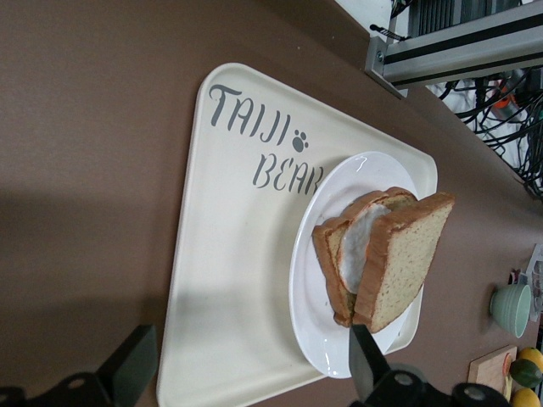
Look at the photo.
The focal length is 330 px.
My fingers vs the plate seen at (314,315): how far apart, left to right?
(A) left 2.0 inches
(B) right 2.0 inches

B

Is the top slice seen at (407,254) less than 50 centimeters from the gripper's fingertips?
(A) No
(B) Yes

B

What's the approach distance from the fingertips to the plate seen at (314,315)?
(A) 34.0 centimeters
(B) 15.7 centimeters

B

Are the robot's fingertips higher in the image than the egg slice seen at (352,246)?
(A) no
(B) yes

A

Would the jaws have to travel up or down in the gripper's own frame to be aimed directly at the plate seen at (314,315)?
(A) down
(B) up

A

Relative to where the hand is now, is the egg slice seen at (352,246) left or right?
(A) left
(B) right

B

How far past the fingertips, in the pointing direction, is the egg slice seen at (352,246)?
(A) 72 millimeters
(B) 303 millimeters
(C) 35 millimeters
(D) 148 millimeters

D

